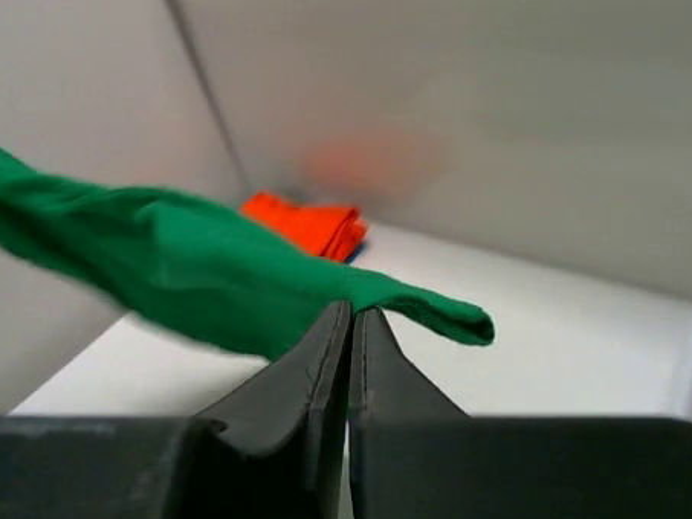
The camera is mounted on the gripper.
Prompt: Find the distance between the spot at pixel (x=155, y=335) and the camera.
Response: 92.3cm

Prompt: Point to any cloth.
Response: (x=197, y=267)

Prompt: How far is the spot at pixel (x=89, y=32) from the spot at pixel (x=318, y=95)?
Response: 33.7cm

